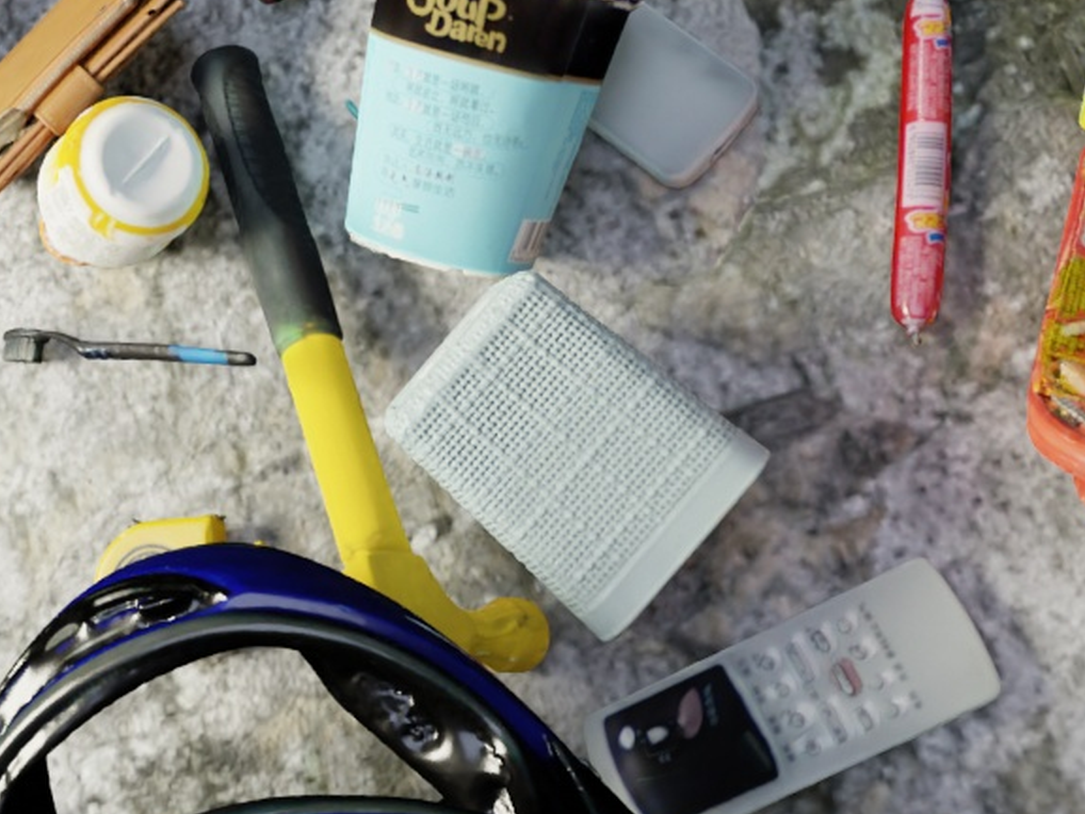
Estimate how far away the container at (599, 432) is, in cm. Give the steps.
Edge pixels: (442, 339), (694, 552)
Real size ~ 12.2 cm
Size in the image = sqrt((694 - 442)**2 + (552 - 339)**2) = 330 px
Focal length ~ 1730 px
Distance from the camera = focal length * real size / size in the image = 1730 * 12.2 / 330 = 64.0 cm
